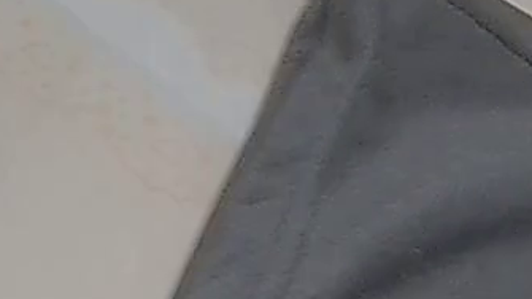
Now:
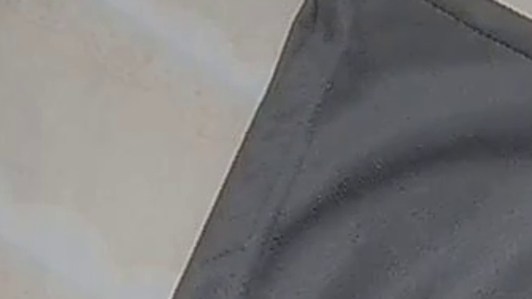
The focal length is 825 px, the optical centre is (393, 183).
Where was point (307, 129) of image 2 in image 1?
[310, 187]
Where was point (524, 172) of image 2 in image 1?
out of view
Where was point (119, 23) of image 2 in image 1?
[35, 5]
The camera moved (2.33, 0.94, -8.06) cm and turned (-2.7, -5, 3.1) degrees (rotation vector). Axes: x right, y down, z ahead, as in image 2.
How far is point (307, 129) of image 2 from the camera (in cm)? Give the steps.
In image 1: (310, 187)
Lens distortion: small
Corrected for the turn = (310, 187) rotated by (2.7, 5, -3.1) degrees = (382, 151)
Parallax in x = 382 - 307 = 75 px
Pixels from centre = 382 - 393 = -11 px
Depth = (focal length · move right - pixels from centre · move ahead) / parallax = (825 · 2.33 - (-11) · (-8.06)) / 75 = (1922.25 - 88.66) / 75 = 1833.59 / 75 = 24.4 cm
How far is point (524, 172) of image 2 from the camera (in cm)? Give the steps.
In image 1: out of view, so can't triangulate
Depth by eye ≈ 28.0 cm
